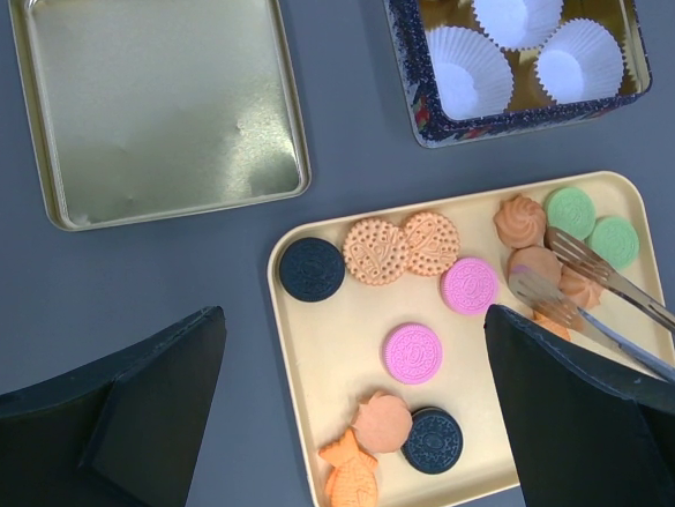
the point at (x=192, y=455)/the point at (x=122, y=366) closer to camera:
The point at (x=122, y=366).
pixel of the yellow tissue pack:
Yellow tissue pack not visible.
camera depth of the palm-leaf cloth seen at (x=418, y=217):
Not in this picture.
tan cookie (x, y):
(x=535, y=262)
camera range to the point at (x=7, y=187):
305 millimetres.
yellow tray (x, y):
(x=322, y=340)
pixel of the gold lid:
(x=160, y=97)
